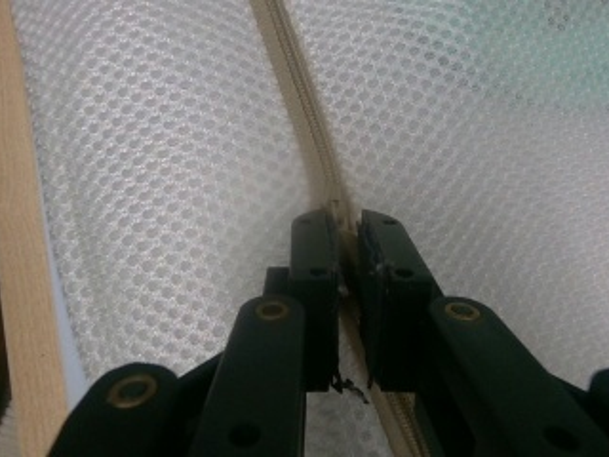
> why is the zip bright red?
the zip isn't bright red, it's a beige or tan colour.
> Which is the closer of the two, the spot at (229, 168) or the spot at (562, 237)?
the spot at (229, 168)
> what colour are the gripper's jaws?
the gripper's jaws are black.
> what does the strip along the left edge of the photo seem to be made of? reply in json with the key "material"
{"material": "wood"}
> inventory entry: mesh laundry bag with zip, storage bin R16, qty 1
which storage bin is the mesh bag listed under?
bin R16
